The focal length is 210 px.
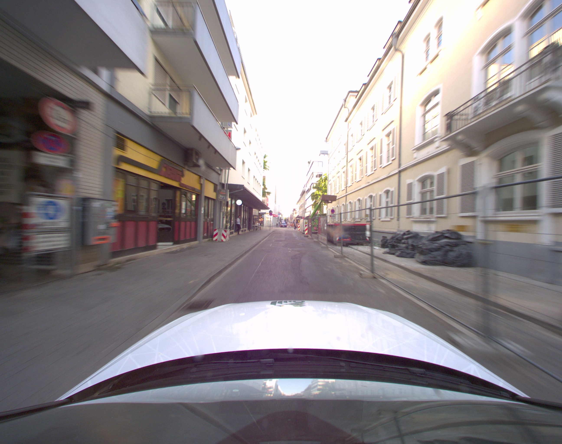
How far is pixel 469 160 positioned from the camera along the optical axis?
8.02m

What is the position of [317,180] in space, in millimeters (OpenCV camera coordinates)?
(9160, -11389, 59953)

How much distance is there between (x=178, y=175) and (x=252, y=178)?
1777 centimetres

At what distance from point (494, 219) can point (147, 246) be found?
11842 mm

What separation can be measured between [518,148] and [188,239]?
42.8 ft

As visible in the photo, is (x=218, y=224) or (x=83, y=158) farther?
(x=218, y=224)

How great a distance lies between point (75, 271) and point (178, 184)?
508 centimetres

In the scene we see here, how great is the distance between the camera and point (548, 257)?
557 cm

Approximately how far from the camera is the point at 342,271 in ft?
21.3

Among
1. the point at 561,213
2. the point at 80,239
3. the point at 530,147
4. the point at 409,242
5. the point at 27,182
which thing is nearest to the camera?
the point at 80,239

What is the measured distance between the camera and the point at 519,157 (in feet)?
21.8

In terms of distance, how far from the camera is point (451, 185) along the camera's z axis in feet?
29.5

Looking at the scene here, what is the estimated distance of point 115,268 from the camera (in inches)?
215

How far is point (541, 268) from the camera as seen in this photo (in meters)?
5.67

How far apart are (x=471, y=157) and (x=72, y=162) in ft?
39.9

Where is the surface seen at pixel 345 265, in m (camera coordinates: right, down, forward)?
(2.22, 1.61, 7.66)

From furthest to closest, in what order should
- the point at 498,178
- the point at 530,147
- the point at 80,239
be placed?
the point at 498,178, the point at 530,147, the point at 80,239

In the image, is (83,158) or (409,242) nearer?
(83,158)

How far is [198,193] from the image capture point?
36.7ft

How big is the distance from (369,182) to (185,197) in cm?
1434

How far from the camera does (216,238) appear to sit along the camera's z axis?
13.3 metres

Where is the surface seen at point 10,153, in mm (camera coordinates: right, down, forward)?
(-6443, -1551, 4945)

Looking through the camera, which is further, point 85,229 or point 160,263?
point 160,263
